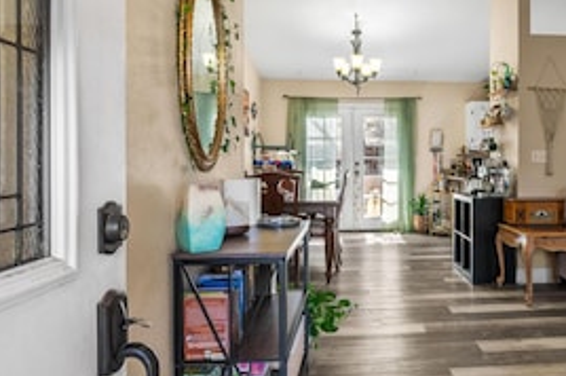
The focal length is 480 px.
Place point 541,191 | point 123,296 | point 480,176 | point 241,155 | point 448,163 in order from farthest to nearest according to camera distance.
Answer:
1. point 448,163
2. point 480,176
3. point 541,191
4. point 241,155
5. point 123,296

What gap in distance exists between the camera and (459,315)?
3.19 meters

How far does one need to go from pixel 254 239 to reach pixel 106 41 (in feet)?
4.10

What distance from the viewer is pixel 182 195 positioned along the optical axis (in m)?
1.87

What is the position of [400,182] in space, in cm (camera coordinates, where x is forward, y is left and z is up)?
(728, -191, 10)

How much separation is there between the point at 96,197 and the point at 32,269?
15 cm

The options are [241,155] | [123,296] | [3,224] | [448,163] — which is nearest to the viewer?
[3,224]

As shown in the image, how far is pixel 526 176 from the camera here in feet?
12.3

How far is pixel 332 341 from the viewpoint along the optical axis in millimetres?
2952

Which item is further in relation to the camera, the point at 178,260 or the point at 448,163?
the point at 448,163

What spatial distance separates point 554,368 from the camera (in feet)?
7.42

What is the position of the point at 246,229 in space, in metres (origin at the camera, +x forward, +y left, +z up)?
(2.15, 0.11, -0.17)

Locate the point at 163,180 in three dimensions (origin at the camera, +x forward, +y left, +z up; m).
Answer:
(1.71, 0.35, 0.03)

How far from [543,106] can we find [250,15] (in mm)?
3264

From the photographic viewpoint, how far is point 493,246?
393 cm

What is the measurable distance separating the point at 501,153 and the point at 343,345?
99.4 inches

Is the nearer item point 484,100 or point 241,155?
point 241,155

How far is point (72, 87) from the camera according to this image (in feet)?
2.32

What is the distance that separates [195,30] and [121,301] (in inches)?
51.5

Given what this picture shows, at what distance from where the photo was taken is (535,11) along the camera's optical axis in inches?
182

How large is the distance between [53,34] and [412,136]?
692 centimetres

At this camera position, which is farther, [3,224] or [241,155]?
[241,155]

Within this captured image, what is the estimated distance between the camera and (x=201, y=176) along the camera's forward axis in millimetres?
2079
